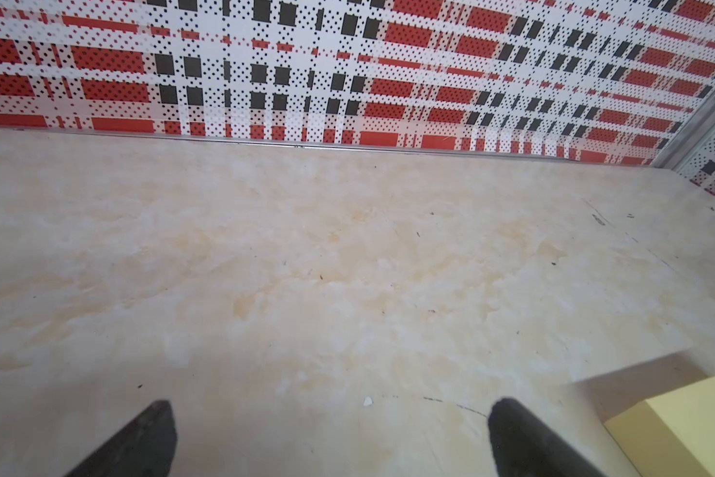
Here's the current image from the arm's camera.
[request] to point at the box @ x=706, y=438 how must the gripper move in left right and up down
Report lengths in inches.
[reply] right by 9.3 inches, down by 4.5 inches
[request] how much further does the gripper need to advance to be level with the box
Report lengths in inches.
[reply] ~2.6 inches
